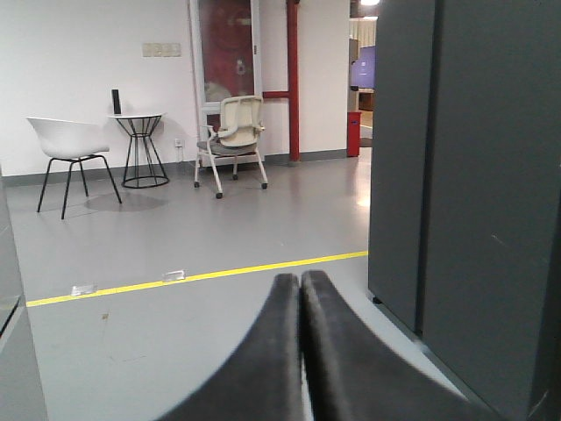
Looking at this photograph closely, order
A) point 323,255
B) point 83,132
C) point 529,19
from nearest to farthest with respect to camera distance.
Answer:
point 529,19 → point 323,255 → point 83,132

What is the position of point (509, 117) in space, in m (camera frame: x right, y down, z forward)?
(0.622, -0.192, 1.138)

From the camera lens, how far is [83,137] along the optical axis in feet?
11.322

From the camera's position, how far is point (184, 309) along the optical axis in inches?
79.55

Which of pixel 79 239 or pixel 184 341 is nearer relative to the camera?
pixel 184 341

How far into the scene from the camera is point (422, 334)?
5.423 feet

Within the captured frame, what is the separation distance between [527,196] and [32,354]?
134.8cm

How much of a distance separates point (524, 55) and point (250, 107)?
9.626 feet

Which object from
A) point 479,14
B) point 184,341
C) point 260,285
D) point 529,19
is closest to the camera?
point 529,19

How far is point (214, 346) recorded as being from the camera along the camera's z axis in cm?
172.9

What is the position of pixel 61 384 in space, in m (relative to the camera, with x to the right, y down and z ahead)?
(-0.738, 0.683, 1.547)

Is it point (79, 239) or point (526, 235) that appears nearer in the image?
point (526, 235)

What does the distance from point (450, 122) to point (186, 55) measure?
3.693m

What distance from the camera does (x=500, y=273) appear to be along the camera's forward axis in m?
1.223

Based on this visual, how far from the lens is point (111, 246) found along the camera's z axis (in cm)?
280.0

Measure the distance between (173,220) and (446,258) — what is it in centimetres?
222.4

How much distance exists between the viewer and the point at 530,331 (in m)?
1.134

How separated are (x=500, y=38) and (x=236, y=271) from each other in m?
1.698

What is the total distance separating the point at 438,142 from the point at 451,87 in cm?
18.1

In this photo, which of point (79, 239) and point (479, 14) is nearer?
point (479, 14)

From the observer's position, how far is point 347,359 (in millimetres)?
75

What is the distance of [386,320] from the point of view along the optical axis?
188.0cm

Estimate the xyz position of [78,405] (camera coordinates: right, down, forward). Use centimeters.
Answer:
(-63.1, 70.4, 143.7)
